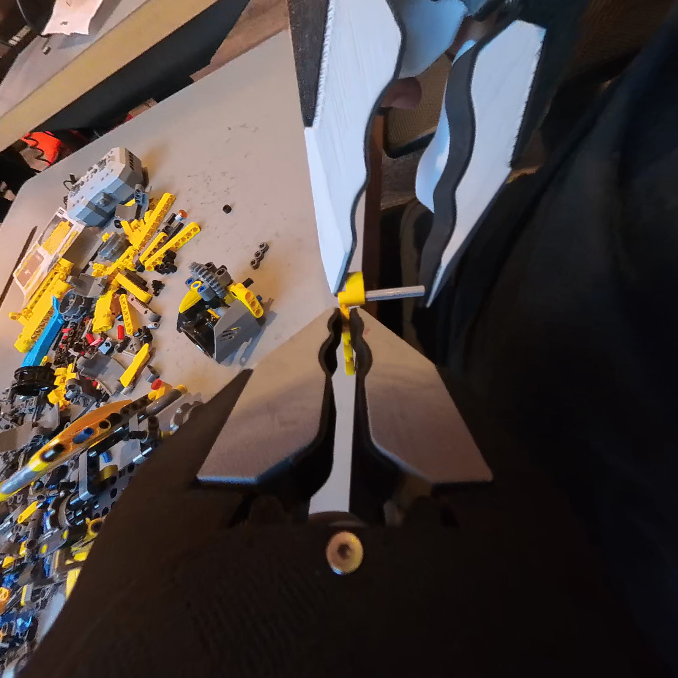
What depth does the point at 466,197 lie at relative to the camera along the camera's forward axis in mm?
118

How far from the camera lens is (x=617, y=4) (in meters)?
0.220

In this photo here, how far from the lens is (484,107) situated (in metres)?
0.106

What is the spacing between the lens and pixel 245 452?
7.1 centimetres

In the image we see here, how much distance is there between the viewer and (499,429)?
2.93 inches

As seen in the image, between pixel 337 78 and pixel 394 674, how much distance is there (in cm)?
14.1

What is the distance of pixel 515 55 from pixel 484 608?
0.494ft

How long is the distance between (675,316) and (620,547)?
73 millimetres

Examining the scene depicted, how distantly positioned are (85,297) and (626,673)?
0.445 m

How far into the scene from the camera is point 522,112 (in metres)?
0.108

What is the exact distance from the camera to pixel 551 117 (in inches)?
10.44

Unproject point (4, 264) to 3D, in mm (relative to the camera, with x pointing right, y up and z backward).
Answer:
(-552, 122, -527)

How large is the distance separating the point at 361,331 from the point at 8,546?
34.9 centimetres

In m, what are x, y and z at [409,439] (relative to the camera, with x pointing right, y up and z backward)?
(0.017, -0.024, -0.073)

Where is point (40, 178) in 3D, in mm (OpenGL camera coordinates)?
(-561, 302, -598)

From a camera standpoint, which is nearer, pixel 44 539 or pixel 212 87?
pixel 44 539

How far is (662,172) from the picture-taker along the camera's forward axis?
0.341 feet

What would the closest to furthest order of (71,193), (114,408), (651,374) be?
(651,374)
(114,408)
(71,193)

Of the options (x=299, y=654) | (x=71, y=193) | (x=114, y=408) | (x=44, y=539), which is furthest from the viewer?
(x=71, y=193)

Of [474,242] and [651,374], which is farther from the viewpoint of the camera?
[474,242]

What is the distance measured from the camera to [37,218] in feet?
1.742

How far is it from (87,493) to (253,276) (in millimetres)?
179

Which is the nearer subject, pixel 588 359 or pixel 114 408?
pixel 588 359
